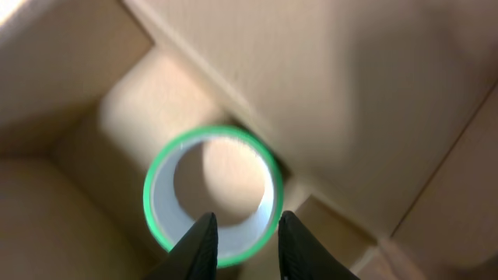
Question: Along the approach direction, how far must the gripper still advance to reach the tape roll? Answer in centimeters. Digits only.
Answer: 6.3

Question: Determine whether the gripper is lined up with the tape roll to a tolerance of 3 cm. Answer yes or no.
Answer: No.

